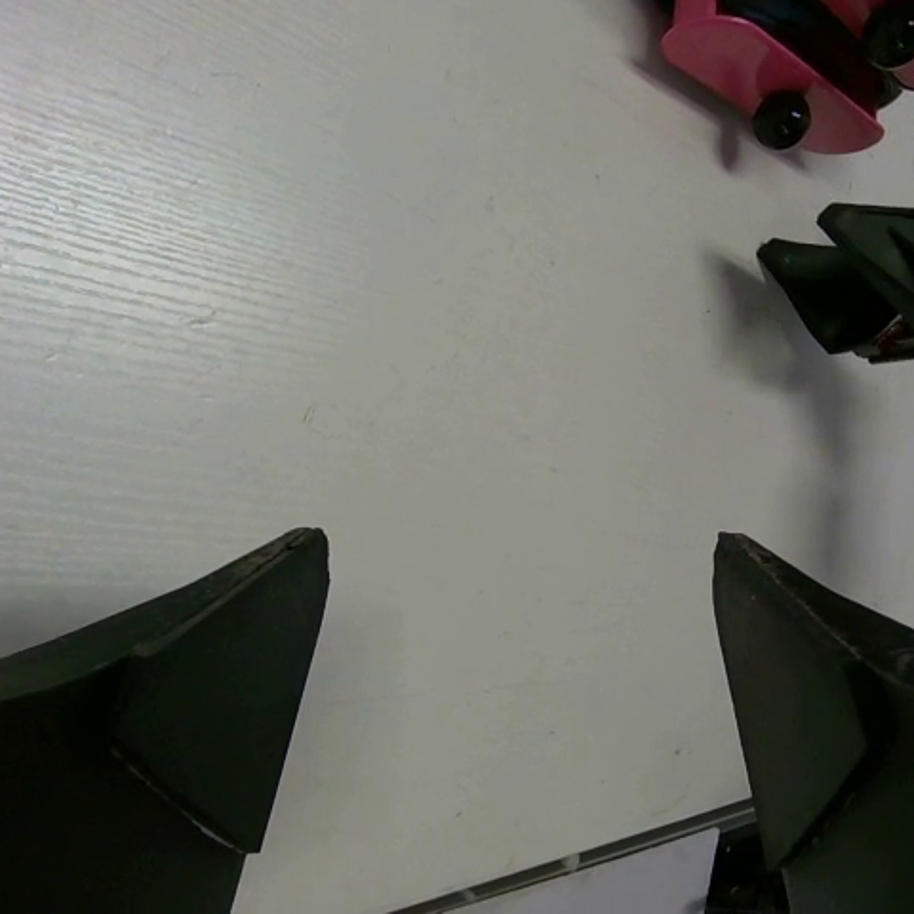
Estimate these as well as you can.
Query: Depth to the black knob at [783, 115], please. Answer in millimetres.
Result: 400 mm.
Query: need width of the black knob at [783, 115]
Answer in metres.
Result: 0.030 m.
